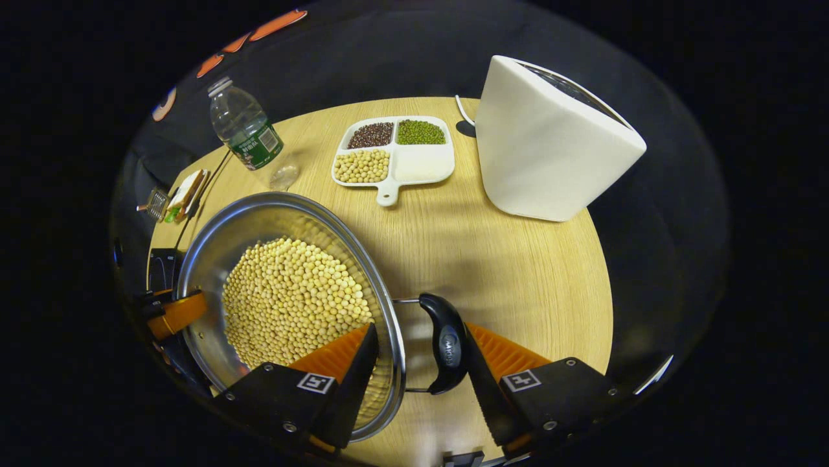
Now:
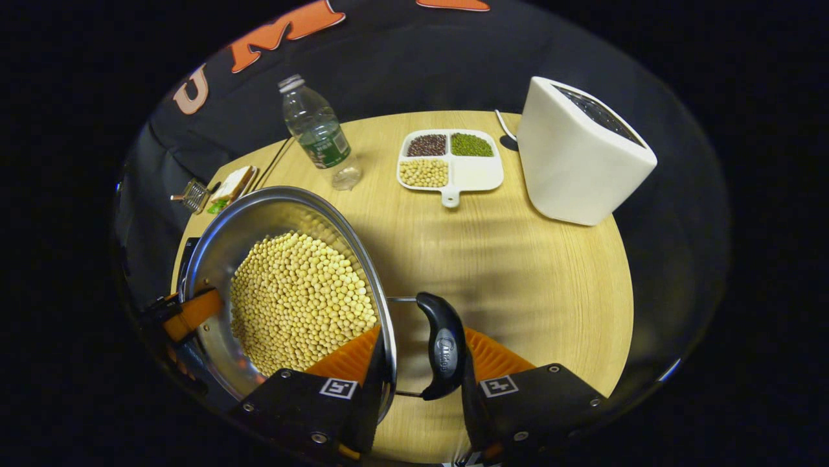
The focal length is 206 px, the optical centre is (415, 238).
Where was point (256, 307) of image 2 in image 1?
[250, 313]
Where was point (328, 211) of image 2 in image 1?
moved
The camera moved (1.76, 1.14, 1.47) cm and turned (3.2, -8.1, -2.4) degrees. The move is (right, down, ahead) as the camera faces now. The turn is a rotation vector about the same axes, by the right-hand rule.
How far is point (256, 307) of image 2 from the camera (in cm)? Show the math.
Same point in image 1: (250, 313)
Lens distortion: too large to triangulate
Estimated depth ~ 16.8 cm
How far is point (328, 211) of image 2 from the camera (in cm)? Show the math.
Same point in image 1: it moved, so can't triangulate
Estimated depth ~ 14.0 cm
